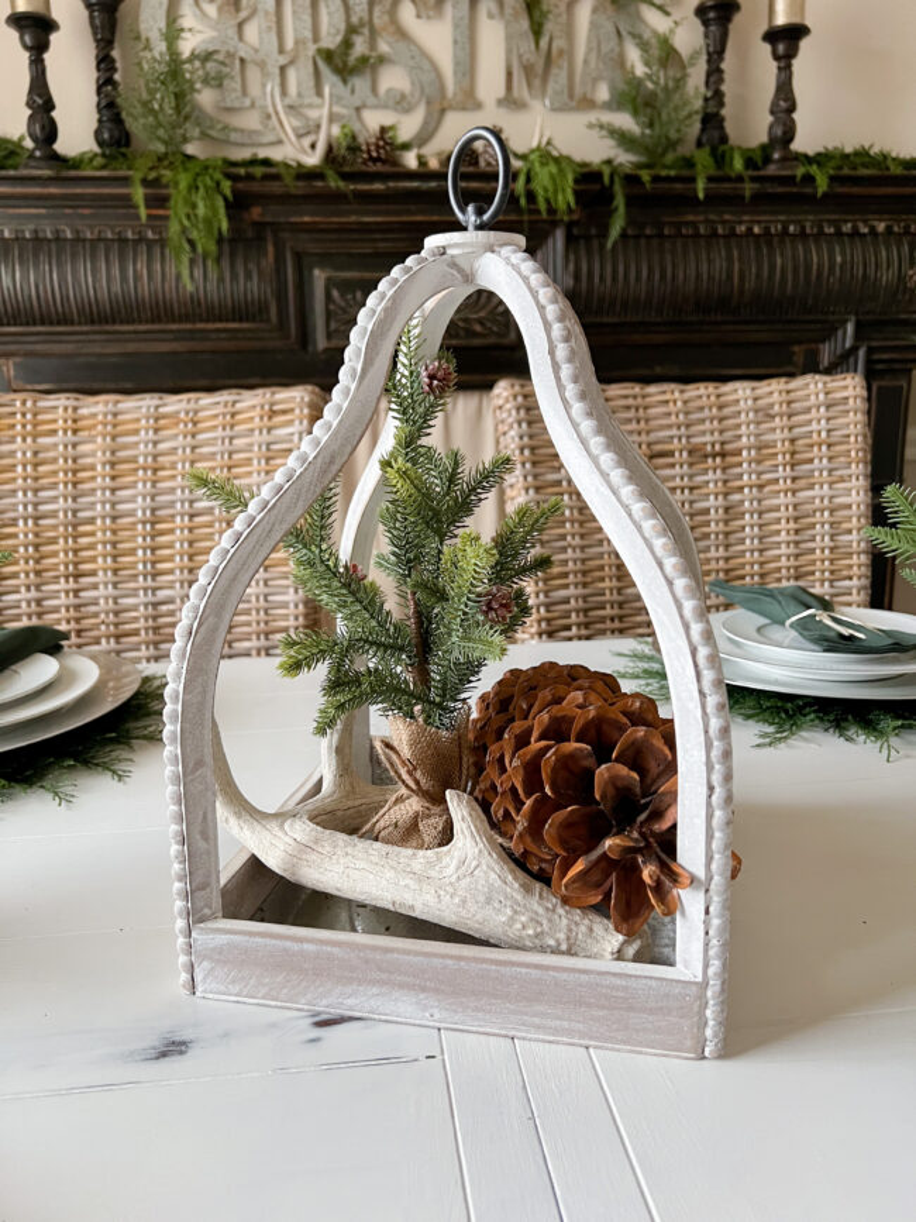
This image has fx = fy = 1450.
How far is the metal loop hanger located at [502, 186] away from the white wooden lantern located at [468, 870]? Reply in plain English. It comes to 34.5 cm.
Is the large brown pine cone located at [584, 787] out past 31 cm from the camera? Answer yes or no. Yes.
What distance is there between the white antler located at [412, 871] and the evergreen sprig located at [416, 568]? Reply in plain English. Somewhere around 16.0 cm.
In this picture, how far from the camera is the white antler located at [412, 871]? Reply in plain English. About 74.8 cm.
